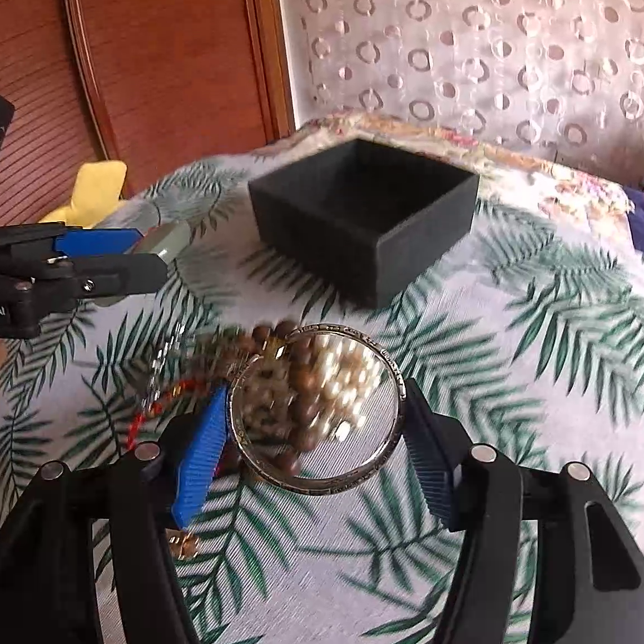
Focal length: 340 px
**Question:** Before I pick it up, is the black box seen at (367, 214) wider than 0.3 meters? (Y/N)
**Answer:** N

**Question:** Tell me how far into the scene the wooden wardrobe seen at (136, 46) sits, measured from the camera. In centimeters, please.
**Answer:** It's about 66.9 centimeters away.

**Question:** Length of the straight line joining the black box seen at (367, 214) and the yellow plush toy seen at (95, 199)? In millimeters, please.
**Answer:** Somewhere around 564 millimeters.

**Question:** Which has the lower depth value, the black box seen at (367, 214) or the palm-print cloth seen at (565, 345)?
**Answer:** I'd say the palm-print cloth.

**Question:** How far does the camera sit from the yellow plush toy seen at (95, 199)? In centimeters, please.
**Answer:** Looks like 55.9 centimeters.

